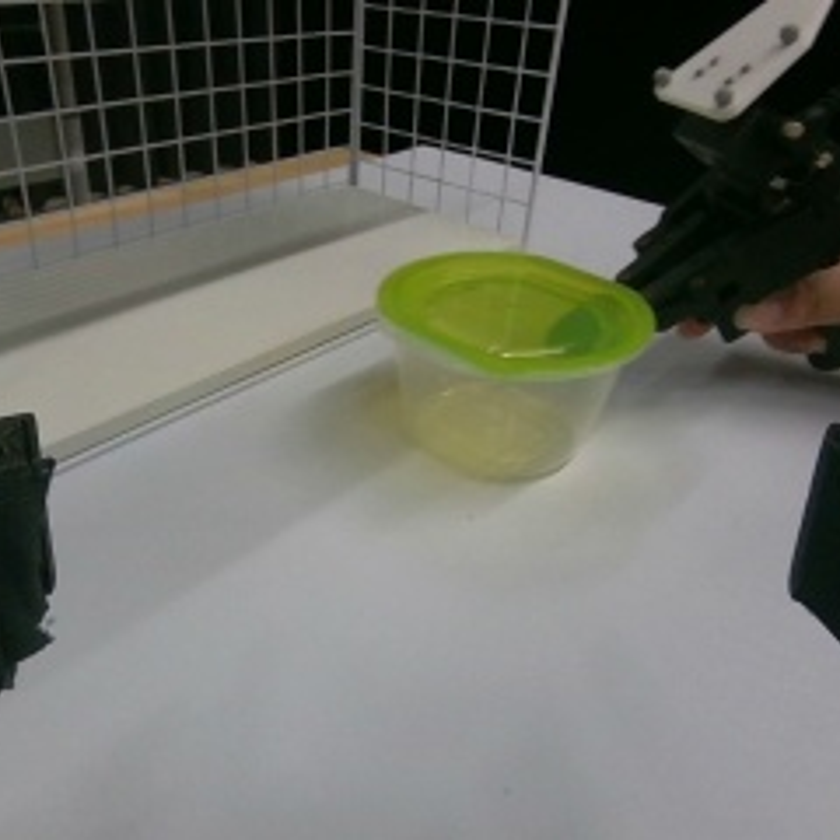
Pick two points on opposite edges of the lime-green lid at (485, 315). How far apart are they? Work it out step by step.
Actual size ≈ 10.5 cm
Endpoints: (383, 315), (652, 315)
Apparent size = 652 - 383 = 269 px
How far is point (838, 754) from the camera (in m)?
0.206
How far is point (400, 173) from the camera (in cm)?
62.7
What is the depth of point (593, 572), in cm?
26.2
